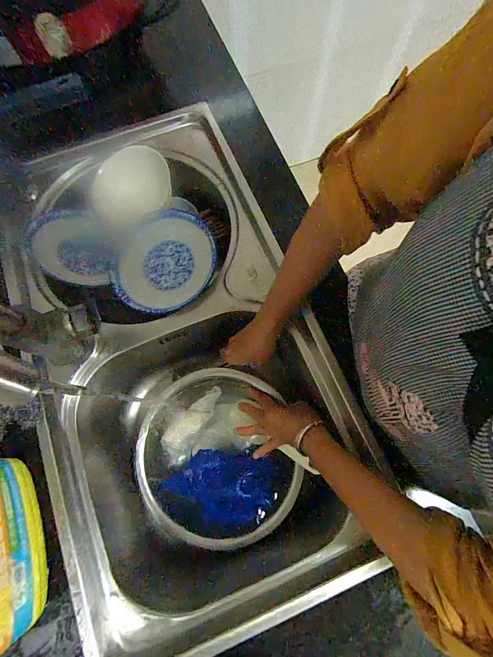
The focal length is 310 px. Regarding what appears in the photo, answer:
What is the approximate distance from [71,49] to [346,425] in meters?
0.651

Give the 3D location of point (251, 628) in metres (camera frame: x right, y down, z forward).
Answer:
(0.006, 0.327, 0.334)

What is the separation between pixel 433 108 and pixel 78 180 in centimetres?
54.6

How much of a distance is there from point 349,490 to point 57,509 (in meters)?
0.348

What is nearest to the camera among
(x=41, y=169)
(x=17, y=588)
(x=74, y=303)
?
(x=17, y=588)

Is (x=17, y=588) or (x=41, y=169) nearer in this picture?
(x=17, y=588)

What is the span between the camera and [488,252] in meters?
0.170

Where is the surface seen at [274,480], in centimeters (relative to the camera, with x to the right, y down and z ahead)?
(4.3, 23.9, 48.3)

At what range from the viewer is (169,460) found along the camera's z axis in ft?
1.623

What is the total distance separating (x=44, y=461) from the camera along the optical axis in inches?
15.31

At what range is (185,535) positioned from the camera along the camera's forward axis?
0.458 m

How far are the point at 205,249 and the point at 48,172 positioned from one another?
319 millimetres

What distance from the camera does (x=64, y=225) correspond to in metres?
0.518

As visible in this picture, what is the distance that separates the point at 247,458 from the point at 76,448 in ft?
0.820

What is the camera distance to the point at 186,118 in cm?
54.5

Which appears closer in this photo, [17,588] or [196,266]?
[17,588]

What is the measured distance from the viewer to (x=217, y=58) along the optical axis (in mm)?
476

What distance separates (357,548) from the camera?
1.198 ft

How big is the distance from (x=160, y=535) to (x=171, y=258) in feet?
1.386

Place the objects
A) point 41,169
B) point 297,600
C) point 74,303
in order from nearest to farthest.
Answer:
point 297,600 → point 74,303 → point 41,169

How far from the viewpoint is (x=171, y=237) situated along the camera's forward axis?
20.20 inches

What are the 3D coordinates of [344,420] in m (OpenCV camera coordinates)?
(0.122, 0.113, 0.380)
